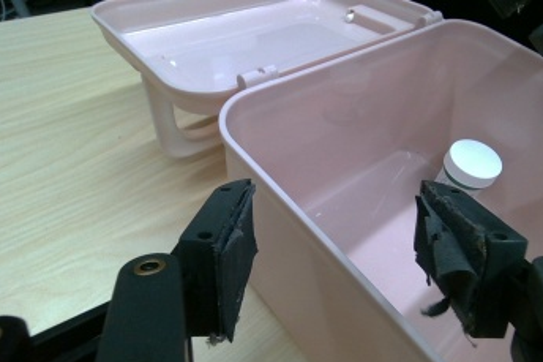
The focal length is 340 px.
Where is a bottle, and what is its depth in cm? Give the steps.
Location: (472, 163)
Endpoints: (447, 153), (495, 177)
Apparent span = √((495 − 447)² + (177 − 153)²) = 54 px
Physical span ≈ 3.8 cm
Depth = focal length × physical span ÷ apparent span = 340 × 3.8 ÷ 54 = 23.9 cm
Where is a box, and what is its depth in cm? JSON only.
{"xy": [528, 103], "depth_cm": 24.5}
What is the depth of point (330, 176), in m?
0.284
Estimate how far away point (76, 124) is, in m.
0.303
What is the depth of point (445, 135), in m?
0.307
